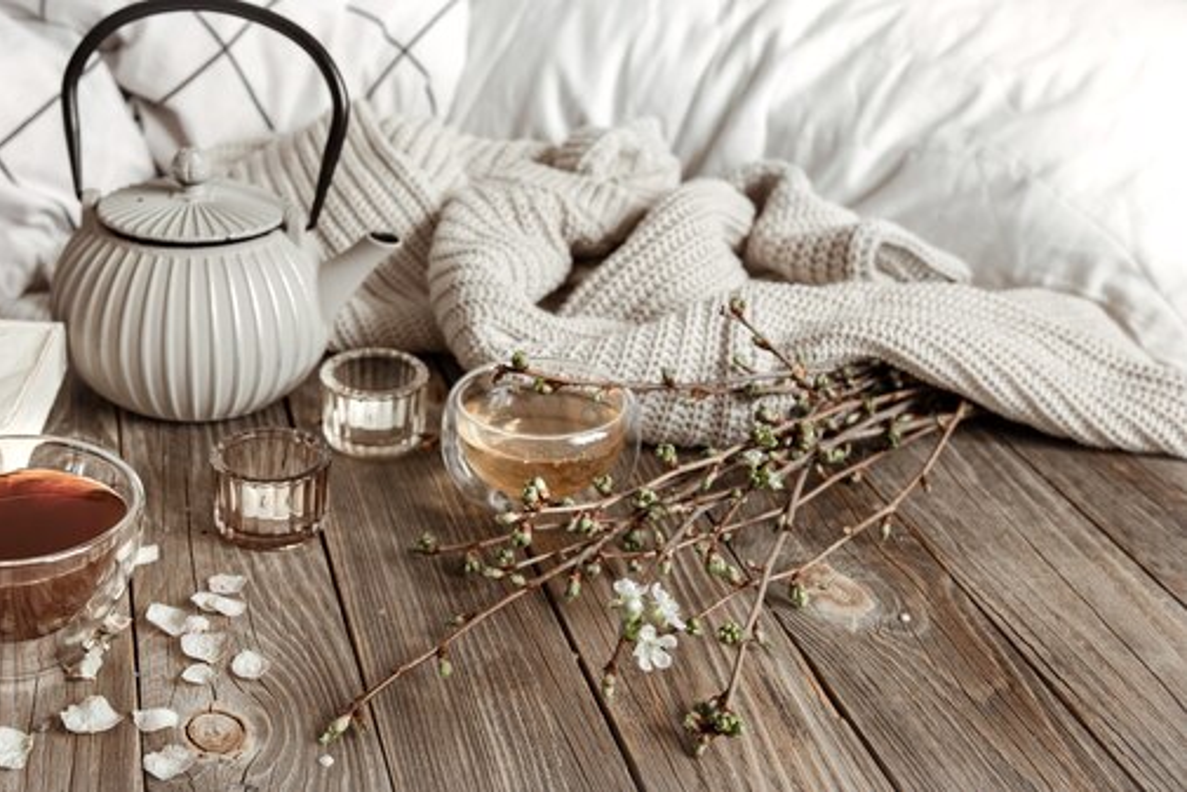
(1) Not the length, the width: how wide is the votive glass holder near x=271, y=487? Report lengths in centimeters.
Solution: Roughly 5.4 centimeters.
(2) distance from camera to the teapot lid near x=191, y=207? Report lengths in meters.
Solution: It's roughly 1.108 meters from the lens.
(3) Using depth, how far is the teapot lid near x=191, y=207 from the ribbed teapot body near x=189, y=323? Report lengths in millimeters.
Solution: Around 55 millimeters, point to point.
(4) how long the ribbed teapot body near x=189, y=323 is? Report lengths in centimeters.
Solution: I'd put the ribbed teapot body near x=189, y=323 at 12.9 centimeters.
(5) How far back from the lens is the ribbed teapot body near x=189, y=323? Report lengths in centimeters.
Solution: It's about 110.3 centimeters away.
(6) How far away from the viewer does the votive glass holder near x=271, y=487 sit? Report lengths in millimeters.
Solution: 1033 millimeters.
